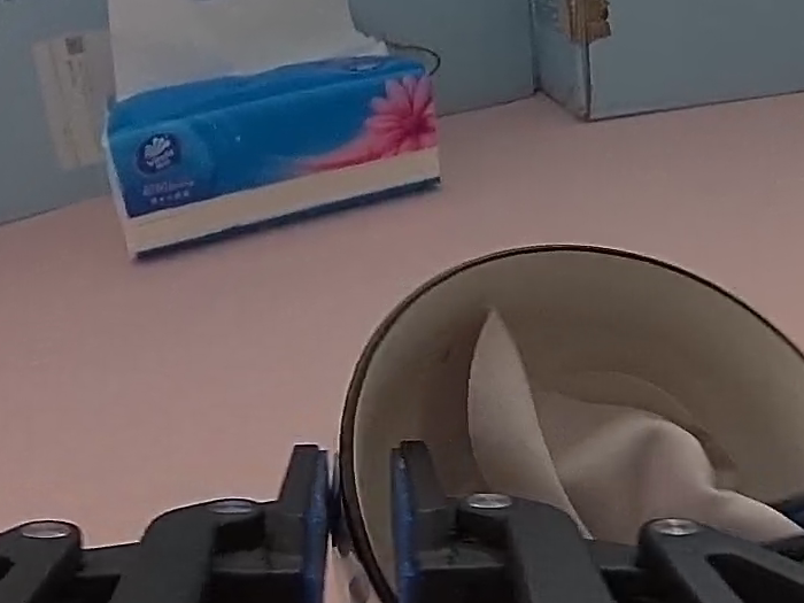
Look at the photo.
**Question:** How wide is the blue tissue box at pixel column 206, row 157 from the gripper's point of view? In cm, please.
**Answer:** Around 7.0cm across.

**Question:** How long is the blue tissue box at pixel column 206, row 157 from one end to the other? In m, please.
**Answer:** About 0.155m, I think.

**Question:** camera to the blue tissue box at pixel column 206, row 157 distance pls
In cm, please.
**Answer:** Somewhere near 38.4cm.

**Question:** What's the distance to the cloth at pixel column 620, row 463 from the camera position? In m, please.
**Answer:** 0.170m.

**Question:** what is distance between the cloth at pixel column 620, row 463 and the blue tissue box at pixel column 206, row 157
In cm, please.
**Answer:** They're about 26.3cm apart.

